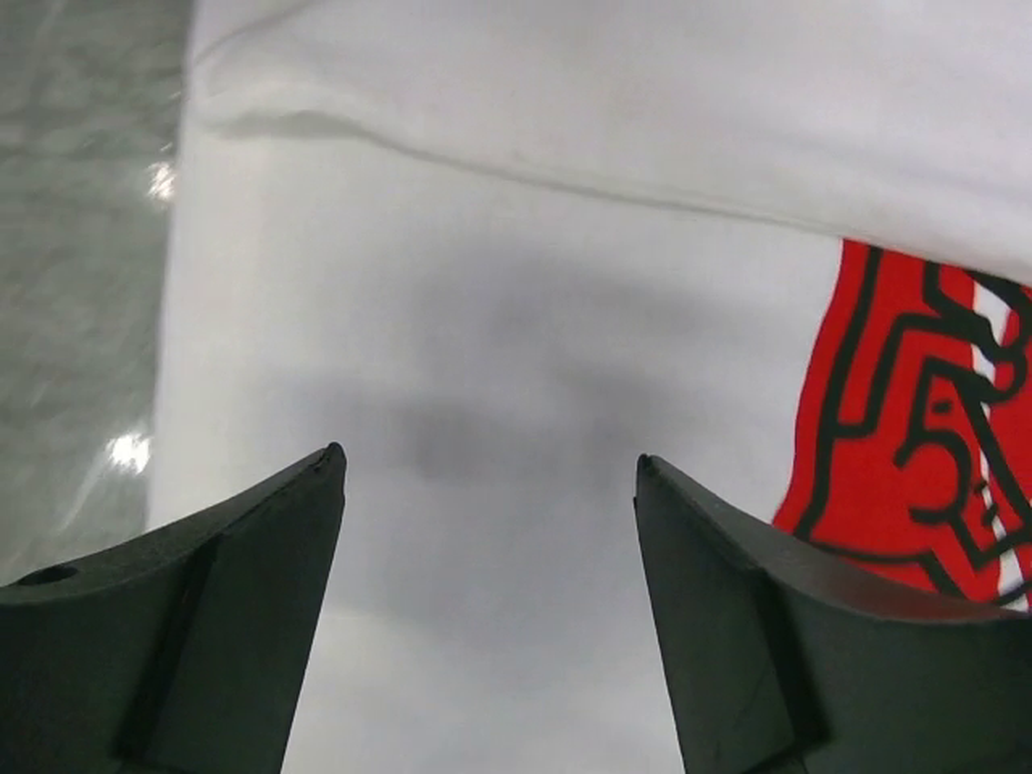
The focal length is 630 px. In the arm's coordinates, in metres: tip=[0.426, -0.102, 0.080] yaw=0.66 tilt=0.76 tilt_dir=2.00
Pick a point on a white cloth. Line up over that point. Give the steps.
White cloth: pixel (495, 337)
Spot straight below the gripper: (455, 415)
Error right in the picture ~ 0.014 m
Error up in the picture ~ 0.026 m
Picture right, in the arm's axes = (cos(yaw), sin(yaw)) = (cos(0.66), sin(0.66)) = (0.790, 0.613)
Picture up, in the arm's axes = (-sin(yaw), cos(yaw)) = (-0.613, 0.790)
Move = error right * picture right + error up * picture up = 0.014 * (0.790, 0.613) + 0.026 * (-0.613, 0.790) = (-0.005, 0.029) m
Goal = tip + move = (0.426, -0.102) + (-0.005, 0.029) = (0.421, -0.073) m
Distance to move = sqrt((-0.005)**2 + 0.029**2) = 0.029 m
Lined up before moving (within 0.02 m)? 0.029 >= 0.02, so no
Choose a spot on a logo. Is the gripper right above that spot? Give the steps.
Logo: pixel (911, 476)
Spot straight below the gripper: (455, 415)
Error right in the picture ~ 0.182 m
Error up in the picture ~ -0.030 m
Picture right, in the arm's axes = (cos(yaw), sin(yaw)) = (cos(0.66), sin(0.66)) = (0.790, 0.613)
Picture up, in the arm's axes = (-sin(yaw), cos(yaw)) = (-0.613, 0.790)
Move = error right * picture right + error up * picture up = 0.182 * (0.790, 0.613) + (-0.030) * (-0.613, 0.790) = (0.162, 0.088) m
Goal = tip + move = (0.426, -0.102) + (0.162, 0.088) = (0.588, -0.014) m
Distance to move = sqrt(0.162**2 + 0.088**2) = 0.184 m
Lined up (within 0.02 m)? 0.184 >= 0.02, so no
